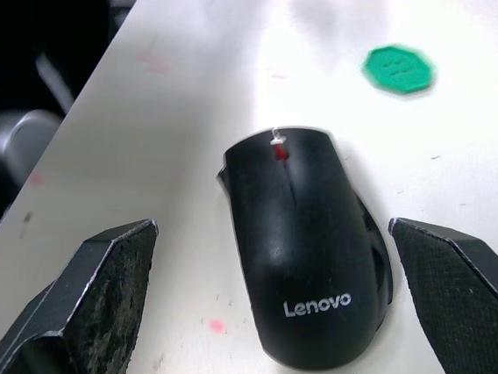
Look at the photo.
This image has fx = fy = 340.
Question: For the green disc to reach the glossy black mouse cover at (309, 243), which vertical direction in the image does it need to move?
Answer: down

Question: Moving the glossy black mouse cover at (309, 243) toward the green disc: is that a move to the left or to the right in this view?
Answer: right

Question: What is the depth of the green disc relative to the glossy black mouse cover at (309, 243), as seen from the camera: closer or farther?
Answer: farther

